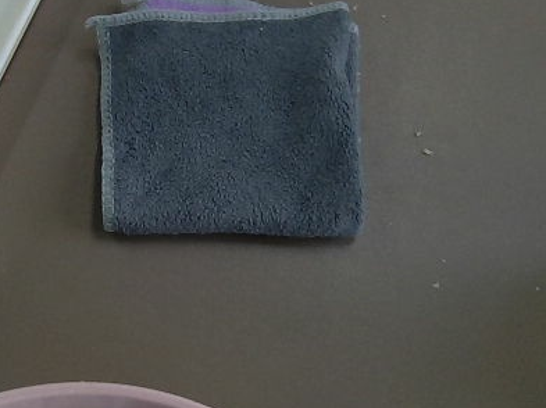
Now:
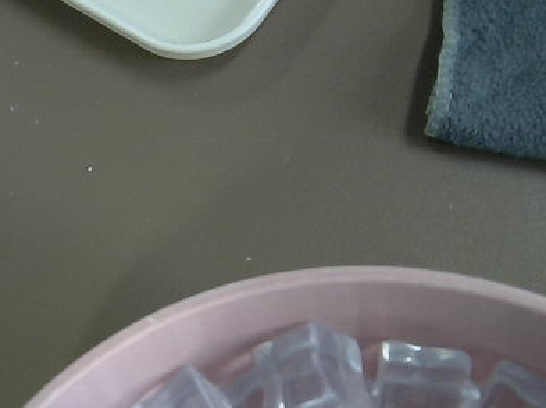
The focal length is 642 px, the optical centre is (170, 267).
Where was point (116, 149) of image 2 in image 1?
out of view
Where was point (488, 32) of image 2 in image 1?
[136, 142]
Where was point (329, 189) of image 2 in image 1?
[41, 289]
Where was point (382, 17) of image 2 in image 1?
[59, 138]
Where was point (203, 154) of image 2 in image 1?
out of view
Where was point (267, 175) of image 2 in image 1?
out of view
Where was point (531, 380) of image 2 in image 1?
out of view
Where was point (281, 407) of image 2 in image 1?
out of view
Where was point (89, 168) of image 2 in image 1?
out of view
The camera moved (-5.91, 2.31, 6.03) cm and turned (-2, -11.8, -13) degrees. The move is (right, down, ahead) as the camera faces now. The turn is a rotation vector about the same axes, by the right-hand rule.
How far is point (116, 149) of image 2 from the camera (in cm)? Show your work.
Same point in image 1: out of view, so can't triangulate
Depth by eye: about 26.5 cm
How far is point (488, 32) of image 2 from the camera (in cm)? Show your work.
Same point in image 1: (136, 142)
Lens distortion: small
Corrected for the turn = (136, 142) rotated by (2, 11.8, 13) degrees = (301, 127)
Disparity in x = 301 - 488 = -187 px
Pixels from centre = 301 - 170 = 131 px
Depth = (focal length * move right - pixels from centre * move ahead) / disparity = (642 * (-5.91) - 131 * 6.03) / (-187) = (-3794.22 - 789.93) / (-187) = -4584.15 / (-187) = 24.5 cm
